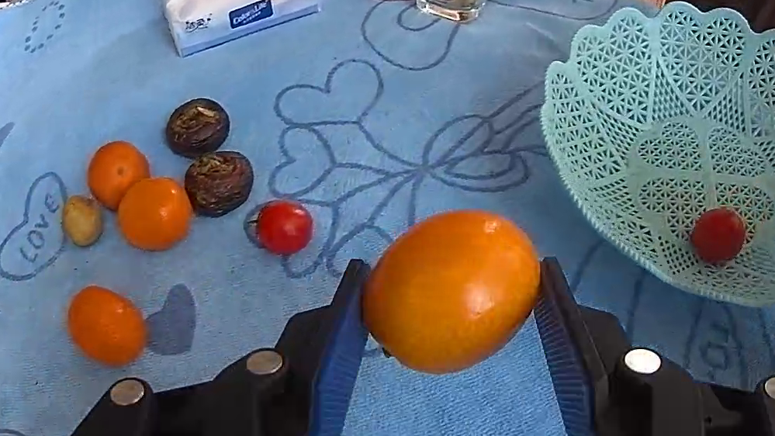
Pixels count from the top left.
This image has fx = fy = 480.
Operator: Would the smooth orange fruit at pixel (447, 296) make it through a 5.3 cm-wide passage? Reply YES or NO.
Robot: YES
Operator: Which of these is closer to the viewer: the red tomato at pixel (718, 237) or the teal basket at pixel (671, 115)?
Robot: the red tomato
